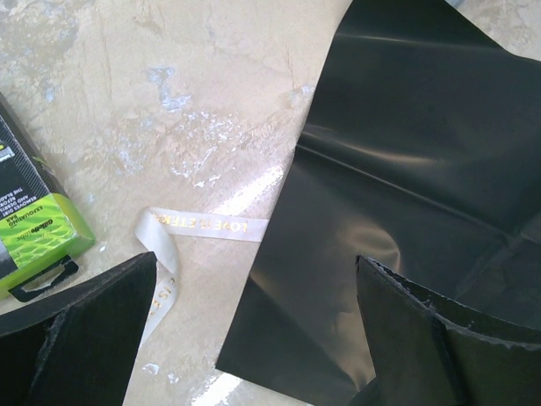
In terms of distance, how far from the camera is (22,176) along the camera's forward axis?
0.932ft

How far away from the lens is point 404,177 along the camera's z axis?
41.2 cm

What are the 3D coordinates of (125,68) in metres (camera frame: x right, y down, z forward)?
(-0.160, -0.148, 0.376)

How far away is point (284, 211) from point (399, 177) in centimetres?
15.0

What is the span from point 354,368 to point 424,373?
11.94 inches

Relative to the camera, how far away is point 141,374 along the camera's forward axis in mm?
320

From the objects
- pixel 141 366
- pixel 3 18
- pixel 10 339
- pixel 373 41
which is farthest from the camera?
pixel 373 41

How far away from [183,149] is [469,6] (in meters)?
0.462

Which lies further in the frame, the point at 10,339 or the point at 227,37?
the point at 227,37

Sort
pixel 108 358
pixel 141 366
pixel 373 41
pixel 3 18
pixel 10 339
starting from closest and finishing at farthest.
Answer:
1. pixel 10 339
2. pixel 108 358
3. pixel 141 366
4. pixel 3 18
5. pixel 373 41

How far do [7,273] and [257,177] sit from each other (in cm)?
23.9

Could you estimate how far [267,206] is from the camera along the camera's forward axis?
1.233 feet

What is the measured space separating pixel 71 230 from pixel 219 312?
156 mm

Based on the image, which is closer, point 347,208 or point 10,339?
point 10,339

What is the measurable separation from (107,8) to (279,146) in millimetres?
248

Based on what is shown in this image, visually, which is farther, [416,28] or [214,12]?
[416,28]

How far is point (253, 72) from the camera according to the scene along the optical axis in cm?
40.4

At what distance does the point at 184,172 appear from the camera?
366 millimetres

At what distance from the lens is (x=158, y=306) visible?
33.3cm

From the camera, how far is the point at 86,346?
0.300 ft

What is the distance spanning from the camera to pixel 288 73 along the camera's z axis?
0.413 m

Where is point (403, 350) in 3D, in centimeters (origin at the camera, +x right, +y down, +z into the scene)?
(3.8, 4.2, 9.6)

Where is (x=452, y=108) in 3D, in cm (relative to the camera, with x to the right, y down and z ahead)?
(24.0, -12.4, 44.6)
